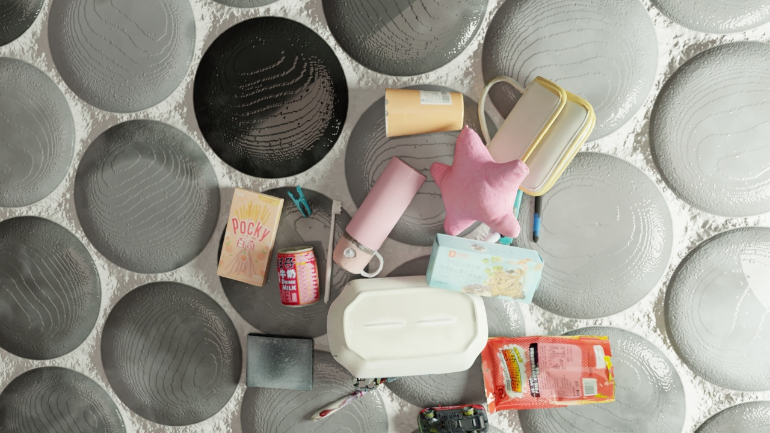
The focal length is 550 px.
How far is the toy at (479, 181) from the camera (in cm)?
84.6
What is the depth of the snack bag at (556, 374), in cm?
90.4
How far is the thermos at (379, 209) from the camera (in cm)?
90.5
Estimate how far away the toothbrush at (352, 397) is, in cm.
96.4
